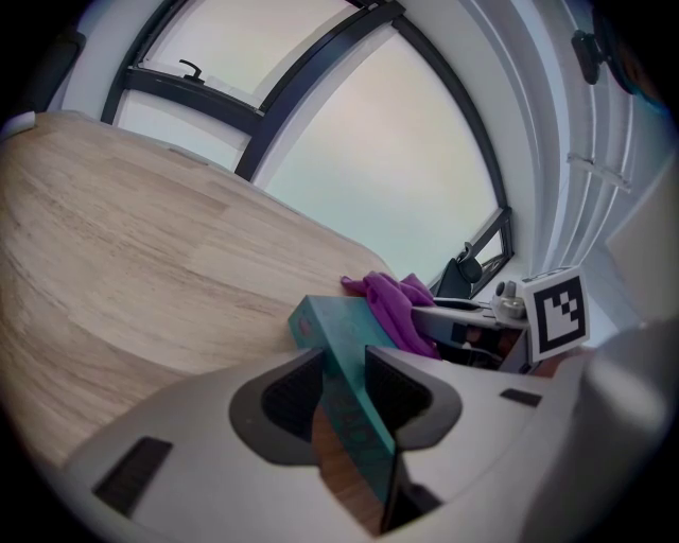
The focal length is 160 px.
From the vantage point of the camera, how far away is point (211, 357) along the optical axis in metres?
0.077

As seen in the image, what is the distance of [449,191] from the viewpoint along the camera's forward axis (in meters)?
0.866

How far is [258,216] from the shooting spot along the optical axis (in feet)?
0.800

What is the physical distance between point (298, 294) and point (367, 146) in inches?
31.42

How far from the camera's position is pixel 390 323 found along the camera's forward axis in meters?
0.154

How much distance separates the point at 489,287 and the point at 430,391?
7.815 feet

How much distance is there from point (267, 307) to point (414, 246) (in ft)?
3.745

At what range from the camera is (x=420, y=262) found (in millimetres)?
1201

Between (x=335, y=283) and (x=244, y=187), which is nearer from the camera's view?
(x=335, y=283)

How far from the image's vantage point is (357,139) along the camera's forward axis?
0.613 m

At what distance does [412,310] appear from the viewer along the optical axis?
0.159m

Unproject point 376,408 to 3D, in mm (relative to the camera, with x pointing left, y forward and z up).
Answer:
(-26, 94, -99)

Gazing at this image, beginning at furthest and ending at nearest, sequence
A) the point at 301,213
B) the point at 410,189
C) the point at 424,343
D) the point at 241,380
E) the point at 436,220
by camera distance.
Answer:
the point at 436,220
the point at 410,189
the point at 301,213
the point at 424,343
the point at 241,380

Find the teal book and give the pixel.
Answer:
[337, 319]

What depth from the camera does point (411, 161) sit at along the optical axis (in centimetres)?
71.8

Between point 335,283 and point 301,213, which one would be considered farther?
point 301,213

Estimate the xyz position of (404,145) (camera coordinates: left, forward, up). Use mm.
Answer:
(-329, 660, 648)

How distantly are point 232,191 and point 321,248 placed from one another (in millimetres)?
207
